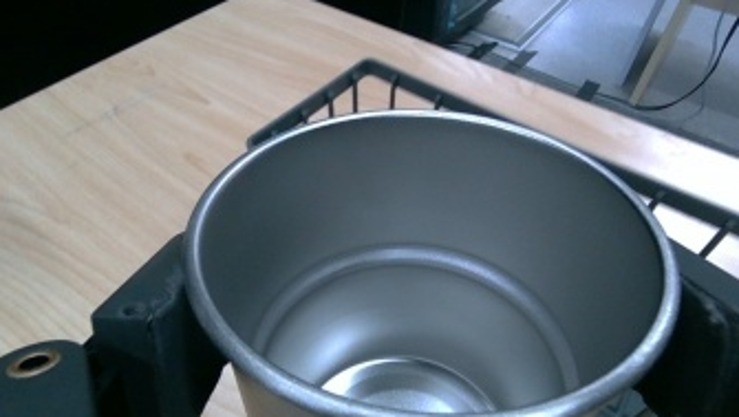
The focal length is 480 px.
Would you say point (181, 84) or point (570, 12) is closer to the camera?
point (181, 84)

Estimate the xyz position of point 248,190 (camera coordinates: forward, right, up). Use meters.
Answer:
(0.087, -0.022, 0.003)

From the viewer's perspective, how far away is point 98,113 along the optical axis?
1.277ft

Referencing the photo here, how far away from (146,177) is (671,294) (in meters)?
0.342

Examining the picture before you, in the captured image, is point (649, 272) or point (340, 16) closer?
point (649, 272)

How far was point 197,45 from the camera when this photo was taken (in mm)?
461

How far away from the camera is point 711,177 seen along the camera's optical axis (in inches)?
13.70

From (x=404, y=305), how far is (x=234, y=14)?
1.532 feet

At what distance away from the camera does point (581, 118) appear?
39.2 cm

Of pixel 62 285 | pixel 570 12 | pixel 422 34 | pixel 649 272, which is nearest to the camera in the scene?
pixel 649 272

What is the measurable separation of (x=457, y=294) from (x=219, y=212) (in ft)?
0.206

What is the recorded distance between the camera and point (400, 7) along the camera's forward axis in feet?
4.568

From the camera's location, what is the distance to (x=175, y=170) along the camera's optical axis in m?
0.345

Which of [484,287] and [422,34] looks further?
[422,34]

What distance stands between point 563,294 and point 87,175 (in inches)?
13.66

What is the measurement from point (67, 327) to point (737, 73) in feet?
6.666

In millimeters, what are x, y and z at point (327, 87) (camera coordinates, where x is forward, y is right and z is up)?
(238, -20, 60)

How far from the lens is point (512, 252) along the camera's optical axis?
104mm

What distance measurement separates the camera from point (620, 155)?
0.363 m

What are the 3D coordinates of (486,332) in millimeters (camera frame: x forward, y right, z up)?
(114, 28, -30)

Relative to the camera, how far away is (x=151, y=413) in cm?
6.6

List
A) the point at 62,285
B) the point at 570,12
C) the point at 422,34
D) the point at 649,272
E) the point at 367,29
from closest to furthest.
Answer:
the point at 649,272, the point at 62,285, the point at 367,29, the point at 422,34, the point at 570,12

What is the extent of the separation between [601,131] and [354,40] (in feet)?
0.790
